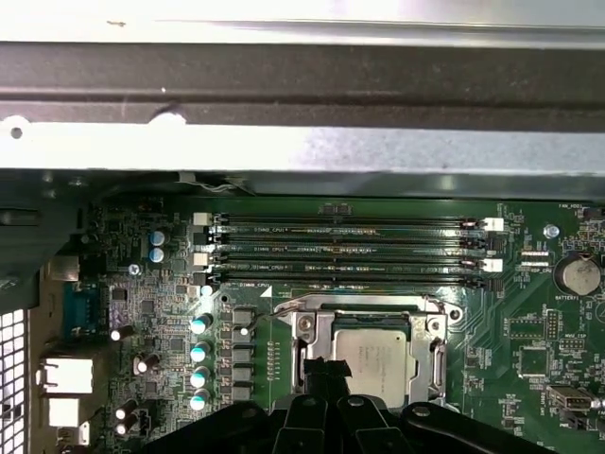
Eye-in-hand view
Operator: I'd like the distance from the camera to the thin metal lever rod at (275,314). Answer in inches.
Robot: That's 8.1 in.
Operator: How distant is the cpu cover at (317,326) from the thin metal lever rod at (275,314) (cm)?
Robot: ~2.4 cm
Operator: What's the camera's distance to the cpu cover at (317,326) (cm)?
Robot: Estimated at 19.8 cm.
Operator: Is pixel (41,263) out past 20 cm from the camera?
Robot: No.
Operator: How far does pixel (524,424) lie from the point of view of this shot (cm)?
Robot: Pixel (524,424) sits about 20.6 cm away.
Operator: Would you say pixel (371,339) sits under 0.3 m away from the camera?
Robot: Yes.
